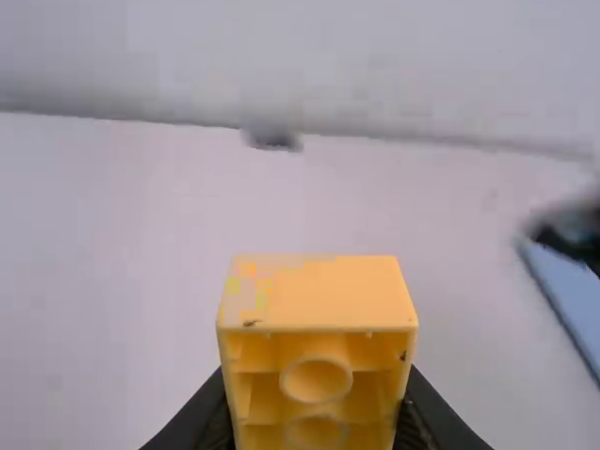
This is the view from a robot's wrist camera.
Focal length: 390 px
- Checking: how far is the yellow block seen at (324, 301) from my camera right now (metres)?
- 0.069 metres
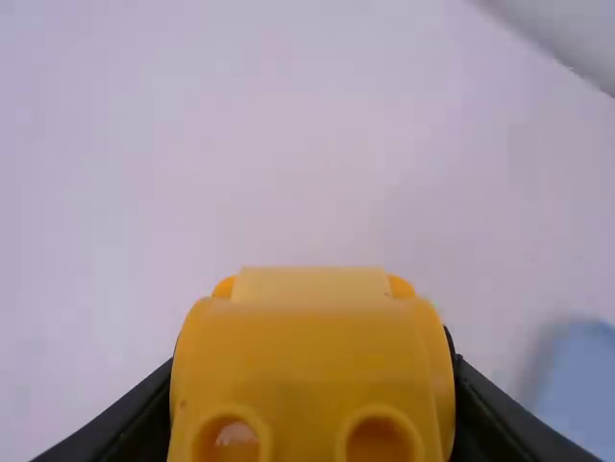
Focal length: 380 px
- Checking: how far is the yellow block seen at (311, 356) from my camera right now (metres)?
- 0.065 metres
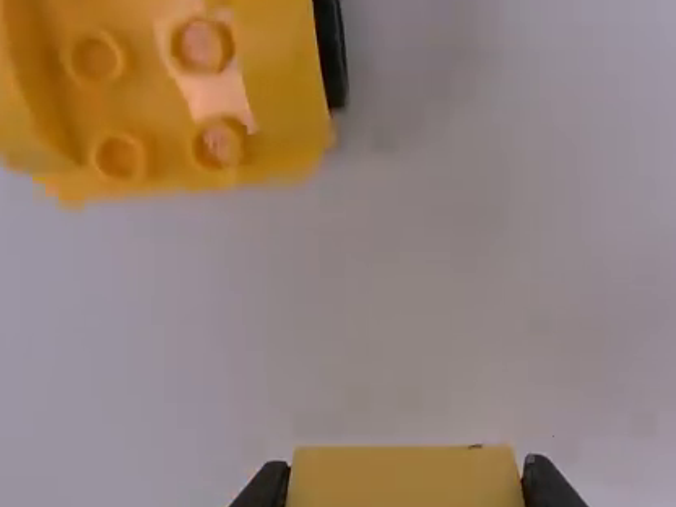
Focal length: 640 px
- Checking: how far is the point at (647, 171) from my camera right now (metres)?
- 0.128 metres
